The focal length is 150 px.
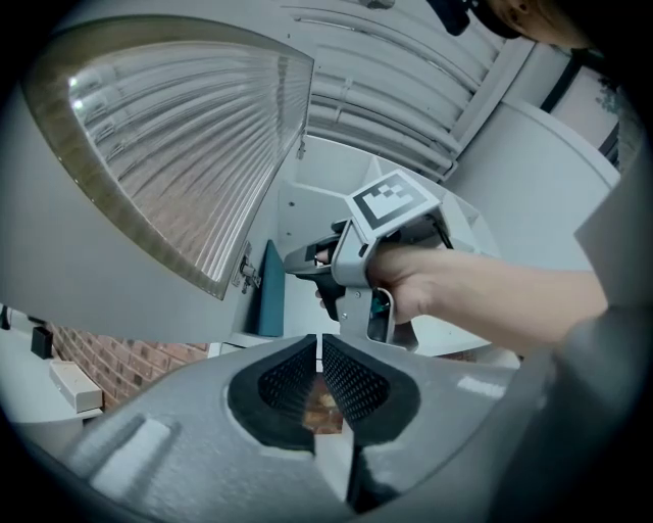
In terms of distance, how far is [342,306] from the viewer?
14.2 centimetres

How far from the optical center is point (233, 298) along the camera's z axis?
0.18 metres

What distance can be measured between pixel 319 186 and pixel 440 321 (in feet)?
2.53

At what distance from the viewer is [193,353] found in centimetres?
35.2

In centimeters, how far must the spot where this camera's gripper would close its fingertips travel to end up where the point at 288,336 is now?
35.1

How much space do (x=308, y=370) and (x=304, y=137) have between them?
1.983 ft

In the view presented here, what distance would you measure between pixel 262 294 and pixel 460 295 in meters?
0.31

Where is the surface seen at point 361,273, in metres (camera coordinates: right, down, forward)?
(0.028, 0.010, 0.116)

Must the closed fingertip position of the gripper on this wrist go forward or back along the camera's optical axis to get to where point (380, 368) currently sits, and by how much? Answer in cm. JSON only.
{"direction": "back", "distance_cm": 4.6}

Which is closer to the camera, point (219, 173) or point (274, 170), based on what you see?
point (219, 173)

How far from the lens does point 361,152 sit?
0.50 m

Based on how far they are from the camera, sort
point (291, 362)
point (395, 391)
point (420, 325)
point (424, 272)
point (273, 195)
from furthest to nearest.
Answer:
point (420, 325) > point (273, 195) > point (424, 272) > point (291, 362) > point (395, 391)

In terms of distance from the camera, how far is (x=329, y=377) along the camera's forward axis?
3.84 inches

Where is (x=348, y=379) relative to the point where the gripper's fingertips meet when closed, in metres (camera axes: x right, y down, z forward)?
(0.006, 0.018, -0.032)

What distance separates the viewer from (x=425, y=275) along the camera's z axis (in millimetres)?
108

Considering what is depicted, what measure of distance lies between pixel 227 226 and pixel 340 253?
0.12 metres

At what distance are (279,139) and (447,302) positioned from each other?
1.095 feet

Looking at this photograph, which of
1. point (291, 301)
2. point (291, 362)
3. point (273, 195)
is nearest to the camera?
point (291, 362)

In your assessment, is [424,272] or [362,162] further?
[362,162]

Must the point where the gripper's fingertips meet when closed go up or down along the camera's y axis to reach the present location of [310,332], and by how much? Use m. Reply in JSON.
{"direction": "down", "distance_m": 0.156}

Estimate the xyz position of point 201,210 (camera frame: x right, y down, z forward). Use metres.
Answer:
(-0.098, -0.039, 0.099)

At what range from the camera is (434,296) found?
0.10m

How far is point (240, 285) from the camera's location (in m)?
0.20

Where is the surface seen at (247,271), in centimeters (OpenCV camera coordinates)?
(-11.1, 1.5, 20.5)

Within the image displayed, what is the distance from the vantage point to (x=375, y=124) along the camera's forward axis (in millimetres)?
813

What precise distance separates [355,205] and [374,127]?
113.0cm

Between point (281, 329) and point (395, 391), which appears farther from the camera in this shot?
point (281, 329)
